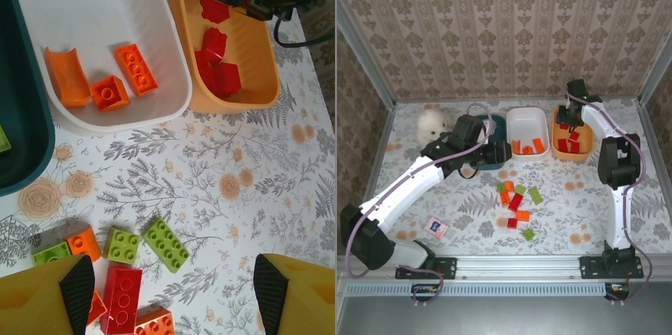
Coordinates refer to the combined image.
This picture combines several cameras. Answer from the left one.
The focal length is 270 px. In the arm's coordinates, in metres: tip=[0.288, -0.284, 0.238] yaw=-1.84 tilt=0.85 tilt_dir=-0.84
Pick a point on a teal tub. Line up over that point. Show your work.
Teal tub: at (13, 161)
Where the gripper would land: (64, 246)
Error right in the picture ~ -0.050 m
Error up in the picture ~ 0.083 m
Picture right, in the arm's axes = (cos(yaw), sin(yaw)) = (cos(-1.84), sin(-1.84)) = (-0.266, -0.964)
Picture up, in the arm's axes = (-sin(yaw), cos(yaw)) = (0.964, -0.266)
Move = error right * picture right + error up * picture up = -0.050 * (-0.266, -0.964) + 0.083 * (0.964, -0.266) = (0.093, 0.026) m
New position = tip + move = (0.288, -0.284) + (0.093, 0.026) = (0.381, -0.258) m
Length of the move = sqrt(0.093**2 + 0.026**2) = 0.097 m
Lined up already (within 0.02 m)? 0.097 >= 0.02, so no
